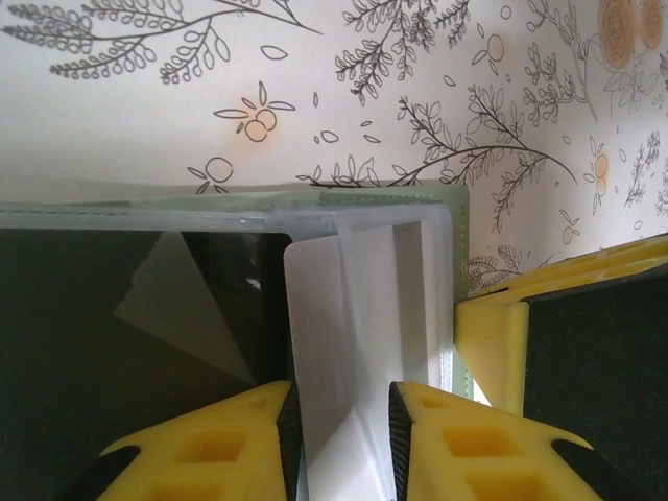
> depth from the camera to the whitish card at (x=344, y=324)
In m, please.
0.098 m
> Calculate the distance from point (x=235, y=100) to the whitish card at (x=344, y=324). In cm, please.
5.7 cm
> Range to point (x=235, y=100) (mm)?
90 mm
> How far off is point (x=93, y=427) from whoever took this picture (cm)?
7.7 cm
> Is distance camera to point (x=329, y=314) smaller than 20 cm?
yes
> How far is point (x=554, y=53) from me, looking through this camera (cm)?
16.1 cm
